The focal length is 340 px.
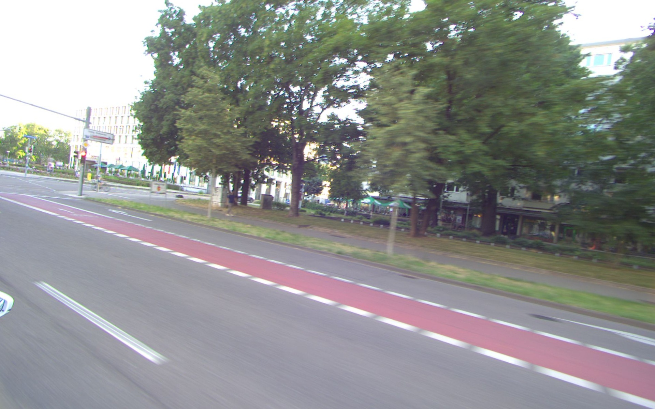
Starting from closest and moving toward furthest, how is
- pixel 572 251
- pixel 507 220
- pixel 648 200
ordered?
pixel 648 200 < pixel 572 251 < pixel 507 220

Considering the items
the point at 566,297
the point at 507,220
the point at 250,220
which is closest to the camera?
the point at 566,297

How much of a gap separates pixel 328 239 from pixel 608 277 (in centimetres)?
1100

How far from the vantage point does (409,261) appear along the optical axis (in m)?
11.7

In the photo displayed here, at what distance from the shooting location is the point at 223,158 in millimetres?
16867

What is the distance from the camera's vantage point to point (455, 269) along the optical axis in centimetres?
1193

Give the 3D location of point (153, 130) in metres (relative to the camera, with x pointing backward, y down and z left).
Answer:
(-23.51, -5.61, 12.24)

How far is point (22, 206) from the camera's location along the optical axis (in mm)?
13673

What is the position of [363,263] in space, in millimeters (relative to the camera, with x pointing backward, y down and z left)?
(-11028, 1571, -1136)

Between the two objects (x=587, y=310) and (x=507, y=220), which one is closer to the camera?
(x=587, y=310)

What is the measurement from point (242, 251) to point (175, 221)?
27.6ft

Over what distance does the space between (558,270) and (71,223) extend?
695 inches

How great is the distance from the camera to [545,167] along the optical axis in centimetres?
1748

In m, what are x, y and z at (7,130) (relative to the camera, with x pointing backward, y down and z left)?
(-42.25, -10.10, 40.32)

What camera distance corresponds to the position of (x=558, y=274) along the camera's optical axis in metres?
12.9

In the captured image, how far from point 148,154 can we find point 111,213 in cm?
980

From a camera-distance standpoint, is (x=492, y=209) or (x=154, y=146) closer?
(x=154, y=146)

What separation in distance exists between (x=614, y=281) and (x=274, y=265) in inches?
495

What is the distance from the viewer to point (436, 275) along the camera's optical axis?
10.0 m

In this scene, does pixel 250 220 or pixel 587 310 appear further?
pixel 250 220

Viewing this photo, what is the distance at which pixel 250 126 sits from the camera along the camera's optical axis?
57.3ft

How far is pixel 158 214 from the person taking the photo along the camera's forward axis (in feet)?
57.8

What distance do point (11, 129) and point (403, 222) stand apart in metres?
48.7
